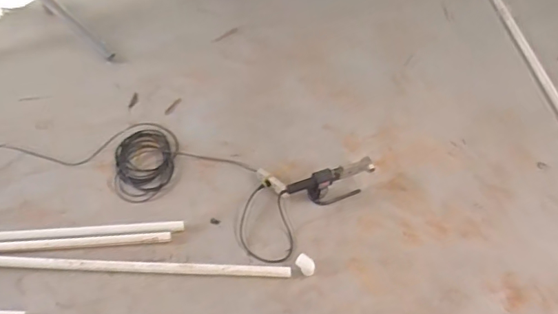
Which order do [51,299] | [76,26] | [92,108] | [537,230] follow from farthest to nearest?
[76,26], [92,108], [537,230], [51,299]

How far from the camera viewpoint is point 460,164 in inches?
70.83

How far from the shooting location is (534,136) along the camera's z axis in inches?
79.31

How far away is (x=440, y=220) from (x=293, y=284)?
569 mm

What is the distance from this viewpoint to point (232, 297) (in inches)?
57.60

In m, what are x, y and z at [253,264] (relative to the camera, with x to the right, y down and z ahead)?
(-0.086, 0.355, 1.575)

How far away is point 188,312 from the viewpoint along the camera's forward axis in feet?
4.693

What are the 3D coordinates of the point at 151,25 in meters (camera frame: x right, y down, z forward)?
(-0.645, -0.666, 2.441)

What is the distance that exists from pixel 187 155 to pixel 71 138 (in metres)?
0.463

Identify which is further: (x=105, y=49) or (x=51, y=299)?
(x=105, y=49)

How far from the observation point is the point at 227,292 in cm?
146.8

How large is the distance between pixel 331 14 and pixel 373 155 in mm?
1096

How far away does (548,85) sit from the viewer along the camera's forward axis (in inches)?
82.75

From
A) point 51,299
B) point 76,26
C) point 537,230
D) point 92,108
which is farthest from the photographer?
point 76,26

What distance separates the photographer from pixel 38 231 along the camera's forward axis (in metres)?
1.567

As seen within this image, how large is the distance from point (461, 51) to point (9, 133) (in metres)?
2.075

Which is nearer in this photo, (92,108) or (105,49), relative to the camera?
(92,108)

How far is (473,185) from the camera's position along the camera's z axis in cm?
173.7

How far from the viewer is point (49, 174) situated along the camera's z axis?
1.746 m

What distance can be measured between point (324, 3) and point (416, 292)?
170.6cm

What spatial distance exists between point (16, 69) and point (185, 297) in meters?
1.444

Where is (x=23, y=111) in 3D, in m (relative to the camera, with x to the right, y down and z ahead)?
(-1.067, -0.191, 1.969)

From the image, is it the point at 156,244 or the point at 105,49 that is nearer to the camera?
the point at 156,244
